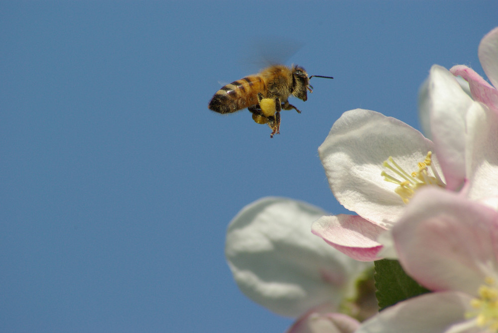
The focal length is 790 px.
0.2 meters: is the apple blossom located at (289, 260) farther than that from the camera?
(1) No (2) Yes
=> 1
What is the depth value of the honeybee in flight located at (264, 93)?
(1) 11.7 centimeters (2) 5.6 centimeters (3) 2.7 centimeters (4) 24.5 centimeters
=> 1
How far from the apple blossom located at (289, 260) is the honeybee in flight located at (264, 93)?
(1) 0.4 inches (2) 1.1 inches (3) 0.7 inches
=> 2
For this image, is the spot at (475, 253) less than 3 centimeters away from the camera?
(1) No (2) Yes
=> 1
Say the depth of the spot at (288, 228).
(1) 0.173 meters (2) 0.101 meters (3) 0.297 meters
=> 2
